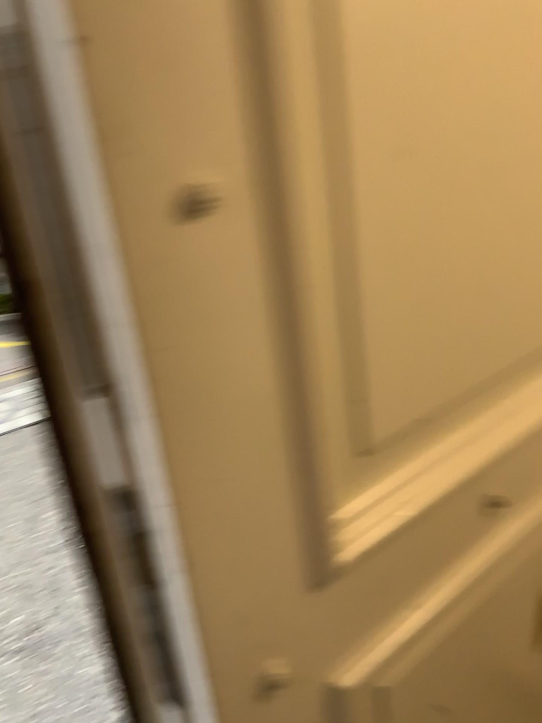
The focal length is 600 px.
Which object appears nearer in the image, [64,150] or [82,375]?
[64,150]

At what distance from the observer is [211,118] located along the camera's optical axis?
39 centimetres

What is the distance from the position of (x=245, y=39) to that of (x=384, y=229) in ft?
0.69

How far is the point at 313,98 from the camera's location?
18.2 inches

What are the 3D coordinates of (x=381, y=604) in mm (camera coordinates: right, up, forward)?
(125, -282, 672)

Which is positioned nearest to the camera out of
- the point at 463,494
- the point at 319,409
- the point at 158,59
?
the point at 158,59

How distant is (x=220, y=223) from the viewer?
41 centimetres

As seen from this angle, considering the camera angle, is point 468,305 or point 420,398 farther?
point 420,398

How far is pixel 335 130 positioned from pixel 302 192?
0.23 ft

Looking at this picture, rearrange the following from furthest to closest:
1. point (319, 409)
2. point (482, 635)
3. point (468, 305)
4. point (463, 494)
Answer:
point (482, 635)
point (463, 494)
point (468, 305)
point (319, 409)

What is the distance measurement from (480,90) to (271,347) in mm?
314

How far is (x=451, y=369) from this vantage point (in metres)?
0.61

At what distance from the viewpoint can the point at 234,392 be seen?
1.48 ft

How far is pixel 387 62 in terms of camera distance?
56cm

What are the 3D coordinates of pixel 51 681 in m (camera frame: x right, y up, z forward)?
(-0.72, -1.07, 1.95)

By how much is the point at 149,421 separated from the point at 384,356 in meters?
0.32

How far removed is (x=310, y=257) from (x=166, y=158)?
0.13 meters

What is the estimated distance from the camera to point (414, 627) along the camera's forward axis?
0.67 metres

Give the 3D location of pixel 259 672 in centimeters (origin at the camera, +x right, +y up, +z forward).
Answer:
(-1, -28, 53)

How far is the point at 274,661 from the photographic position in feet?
1.75

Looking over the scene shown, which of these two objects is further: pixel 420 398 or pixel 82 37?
pixel 420 398

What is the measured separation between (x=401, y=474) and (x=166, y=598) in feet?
0.93

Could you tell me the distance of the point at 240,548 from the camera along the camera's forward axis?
0.48 metres
